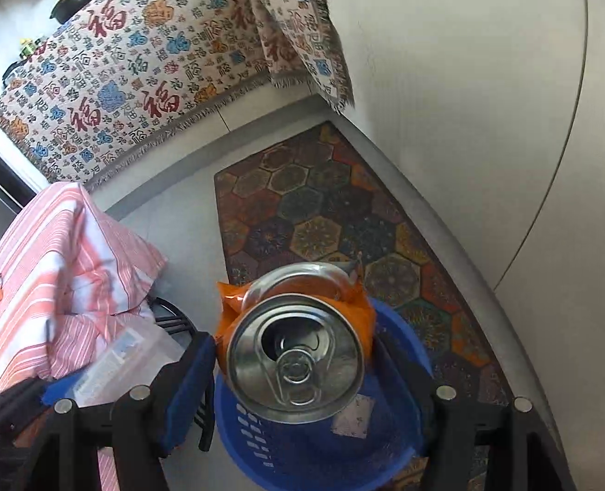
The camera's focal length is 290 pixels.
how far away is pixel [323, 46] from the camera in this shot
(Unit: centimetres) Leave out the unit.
54.8
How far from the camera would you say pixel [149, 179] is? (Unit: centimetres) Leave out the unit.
96.9
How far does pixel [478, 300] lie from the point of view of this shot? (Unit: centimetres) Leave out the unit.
49.9
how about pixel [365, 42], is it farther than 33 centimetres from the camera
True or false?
True.
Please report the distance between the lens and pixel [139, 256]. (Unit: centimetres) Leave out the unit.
57.4
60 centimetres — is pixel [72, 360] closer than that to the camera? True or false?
True.
